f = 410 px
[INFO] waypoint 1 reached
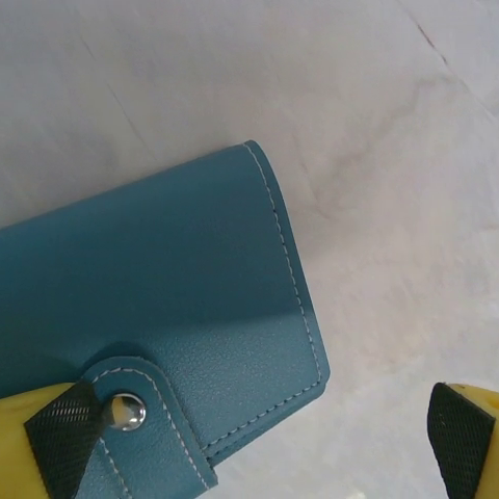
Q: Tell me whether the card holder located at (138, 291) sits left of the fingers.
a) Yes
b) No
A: a) Yes
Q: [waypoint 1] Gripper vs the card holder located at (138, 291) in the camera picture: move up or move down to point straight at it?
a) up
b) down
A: a) up
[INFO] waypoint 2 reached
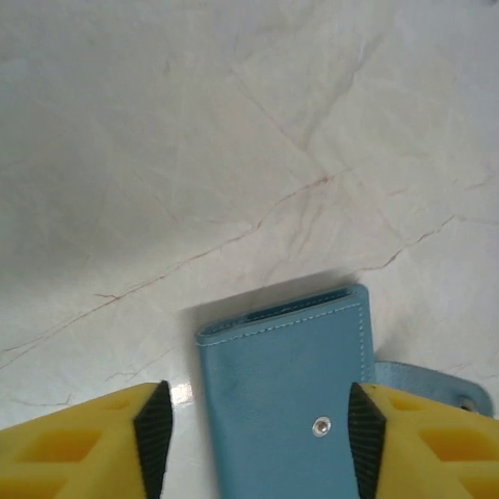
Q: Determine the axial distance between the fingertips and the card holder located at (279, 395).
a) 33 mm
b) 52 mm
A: b) 52 mm
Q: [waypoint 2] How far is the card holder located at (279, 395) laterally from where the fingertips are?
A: right: 8 mm
